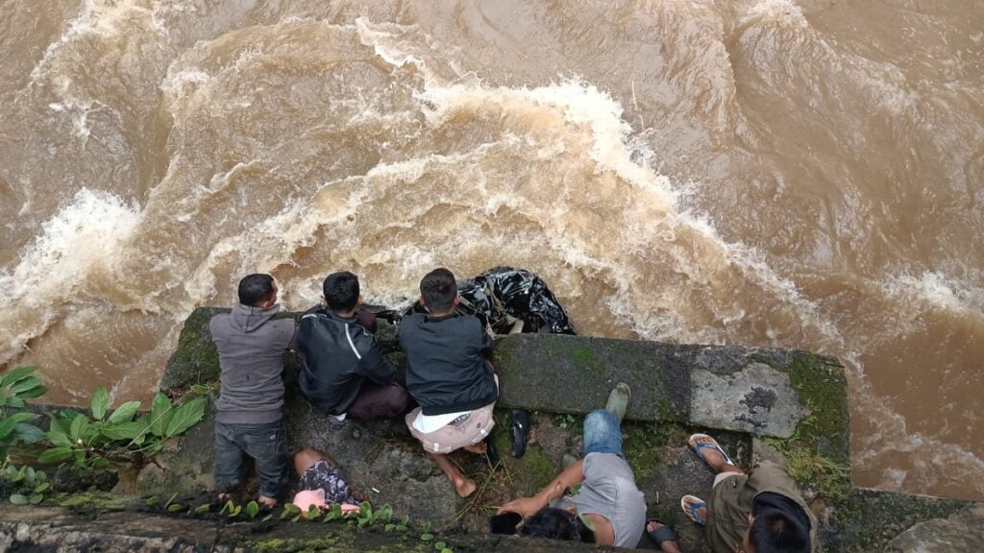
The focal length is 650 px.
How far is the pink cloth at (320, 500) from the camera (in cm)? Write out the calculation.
Opposite edges: (292, 503), (359, 505)
True size: about 35.4 cm
Size in the image = sqrt((359 - 292)^2 + (505 - 503)^2) = 67 px
Depth = focal length * true size / size in the image = 650 * 35.4 / 67 = 343.4 cm
